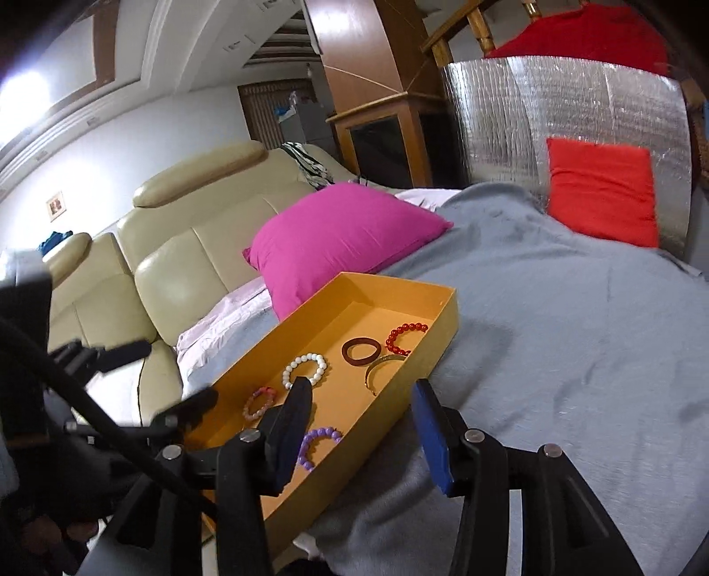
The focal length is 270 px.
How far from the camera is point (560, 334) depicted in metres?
0.285

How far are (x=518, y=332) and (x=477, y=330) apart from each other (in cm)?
5.7

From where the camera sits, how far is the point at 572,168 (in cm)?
57.8

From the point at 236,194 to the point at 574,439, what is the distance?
98.2 centimetres

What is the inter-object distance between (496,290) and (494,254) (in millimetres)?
137

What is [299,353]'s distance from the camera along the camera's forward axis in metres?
0.395

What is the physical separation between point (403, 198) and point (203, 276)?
619mm

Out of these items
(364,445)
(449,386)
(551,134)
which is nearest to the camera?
(364,445)

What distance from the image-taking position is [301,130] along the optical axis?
3491 millimetres

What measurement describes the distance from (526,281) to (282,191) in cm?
77.3

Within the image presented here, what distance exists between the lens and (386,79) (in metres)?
0.733

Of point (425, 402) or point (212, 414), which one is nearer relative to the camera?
point (425, 402)

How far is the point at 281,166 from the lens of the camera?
0.888 metres

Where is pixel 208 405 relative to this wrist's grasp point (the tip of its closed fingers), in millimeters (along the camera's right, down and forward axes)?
(-94, 21, 15)

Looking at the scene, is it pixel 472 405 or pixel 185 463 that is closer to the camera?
pixel 185 463

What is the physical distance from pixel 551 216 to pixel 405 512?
846 millimetres

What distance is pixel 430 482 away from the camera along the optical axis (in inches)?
7.75

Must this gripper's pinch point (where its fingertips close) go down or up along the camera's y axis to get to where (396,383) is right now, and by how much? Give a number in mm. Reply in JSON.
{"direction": "down", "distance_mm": 29}

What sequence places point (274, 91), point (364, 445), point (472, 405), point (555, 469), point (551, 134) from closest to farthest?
1. point (555, 469)
2. point (364, 445)
3. point (472, 405)
4. point (551, 134)
5. point (274, 91)

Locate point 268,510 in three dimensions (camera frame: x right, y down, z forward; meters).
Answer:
(-0.089, 0.195, 0.206)

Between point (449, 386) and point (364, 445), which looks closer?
point (364, 445)

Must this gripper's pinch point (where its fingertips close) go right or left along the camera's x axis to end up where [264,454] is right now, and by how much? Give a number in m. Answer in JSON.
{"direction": "left", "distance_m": 0.033}

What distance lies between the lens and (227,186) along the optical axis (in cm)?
75.9

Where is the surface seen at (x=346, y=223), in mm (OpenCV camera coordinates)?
(-25, -174, 513)

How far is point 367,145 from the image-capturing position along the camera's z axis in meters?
0.990

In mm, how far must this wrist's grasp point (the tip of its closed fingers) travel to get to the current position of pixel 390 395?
122

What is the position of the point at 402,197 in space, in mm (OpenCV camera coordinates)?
(134, -358, 787)
